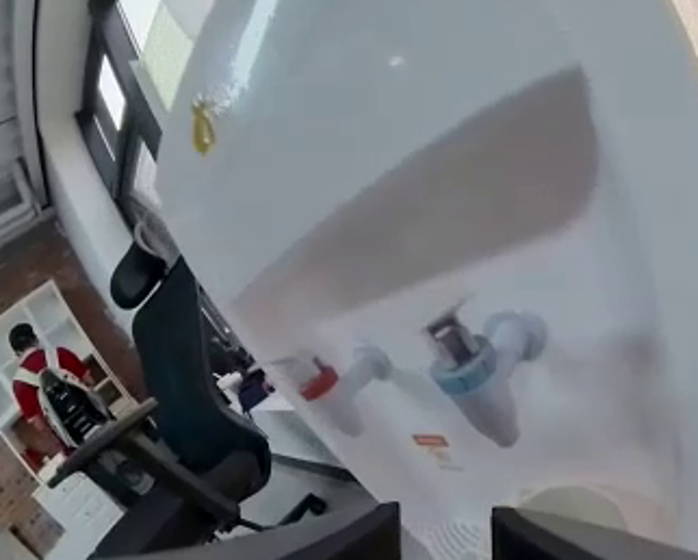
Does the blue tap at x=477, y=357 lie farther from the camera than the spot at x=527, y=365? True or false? false
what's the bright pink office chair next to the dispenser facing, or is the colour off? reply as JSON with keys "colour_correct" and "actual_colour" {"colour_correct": false, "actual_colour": "black"}
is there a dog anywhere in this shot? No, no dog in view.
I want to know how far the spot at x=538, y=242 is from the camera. 10.9 cm
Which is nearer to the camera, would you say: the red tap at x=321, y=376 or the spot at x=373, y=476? the red tap at x=321, y=376
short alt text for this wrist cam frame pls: Tilted close-up of a water dispenser in an office
